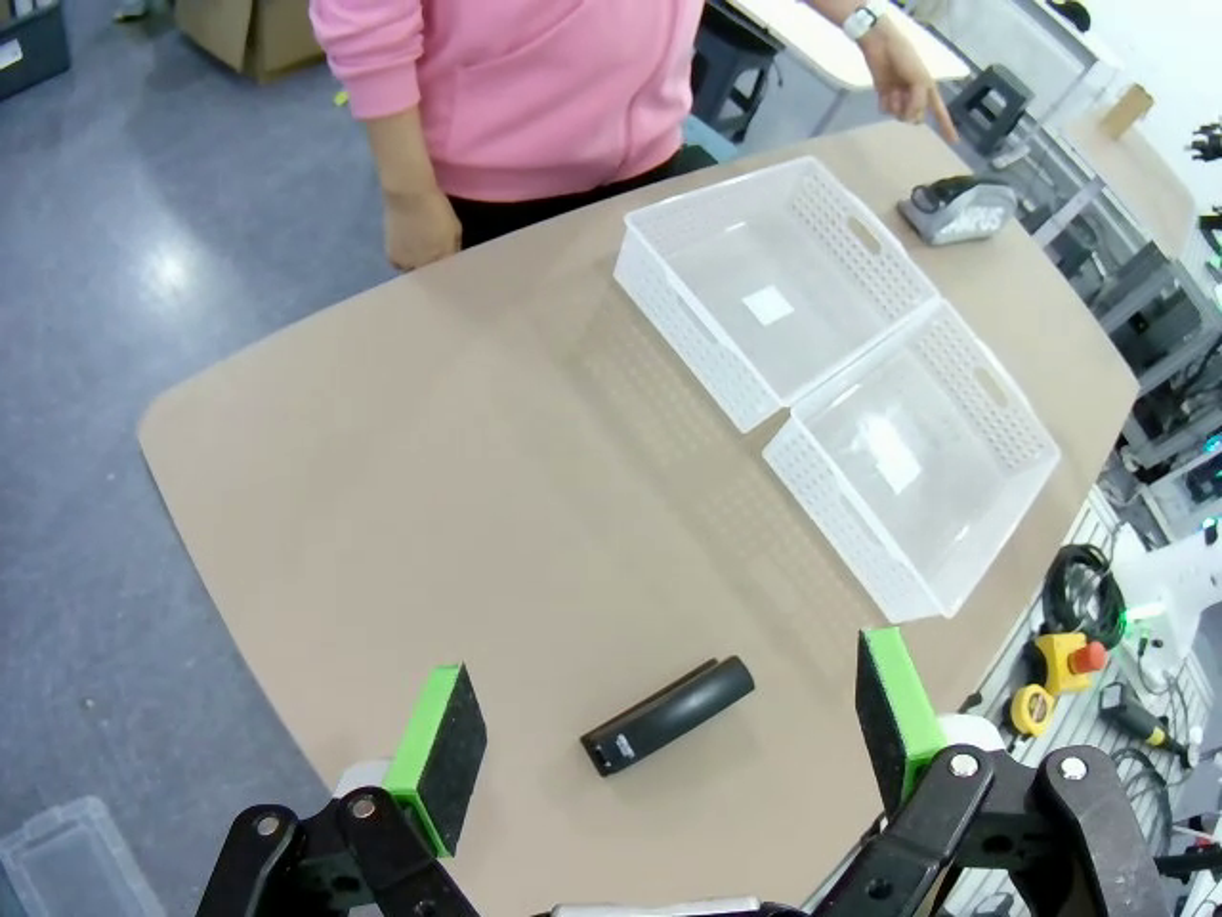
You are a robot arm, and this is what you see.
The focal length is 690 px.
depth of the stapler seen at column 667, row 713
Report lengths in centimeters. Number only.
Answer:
43.6
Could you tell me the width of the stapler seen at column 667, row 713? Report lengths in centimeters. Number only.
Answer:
3.2
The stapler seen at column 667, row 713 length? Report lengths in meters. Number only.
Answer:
0.121
